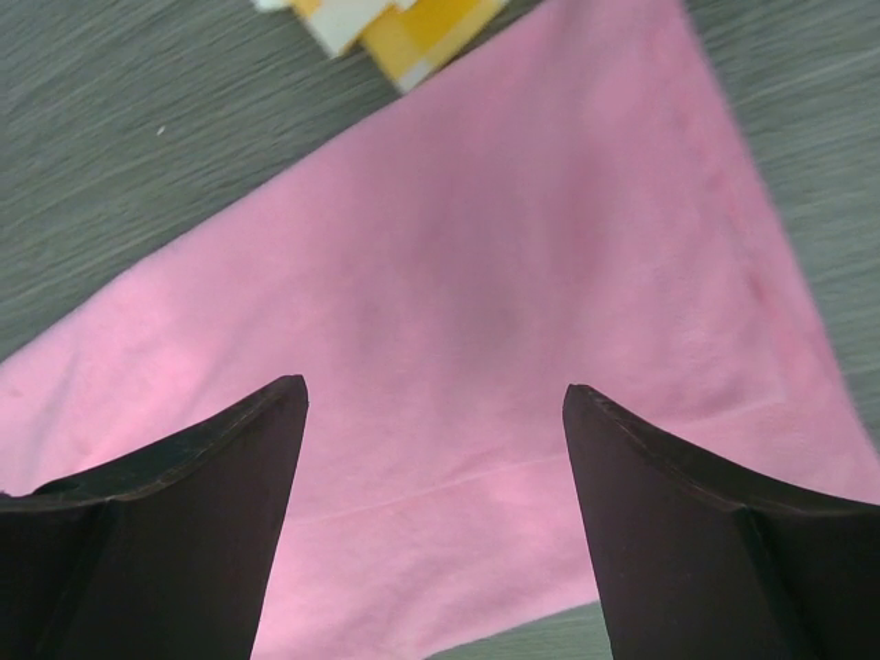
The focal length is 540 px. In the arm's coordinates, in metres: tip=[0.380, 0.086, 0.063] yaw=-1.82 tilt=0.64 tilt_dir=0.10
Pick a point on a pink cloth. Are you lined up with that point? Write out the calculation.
Pink cloth: pixel (552, 220)
Where the gripper would land, going straight down: (467, 344)
Error right in the picture: about 0.027 m
Error up in the picture: about 0.045 m
Picture right, in the arm's axes = (cos(yaw), sin(yaw)) = (cos(-1.82), sin(-1.82)) = (-0.247, -0.969)
Picture up, in the arm's axes = (-sin(yaw), cos(yaw)) = (0.969, -0.247)
Move = error right * picture right + error up * picture up = 0.027 * (-0.247, -0.969) + 0.045 * (0.969, -0.247) = (0.037, -0.037) m
New position = tip + move = (0.380, 0.086) + (0.037, -0.037) = (0.417, 0.049) m
Length of the move = sqrt(0.037^2 + (-0.037)^2) = 0.052 m
Lined up (within 0.02 m)? 0.052 >= 0.02, so no
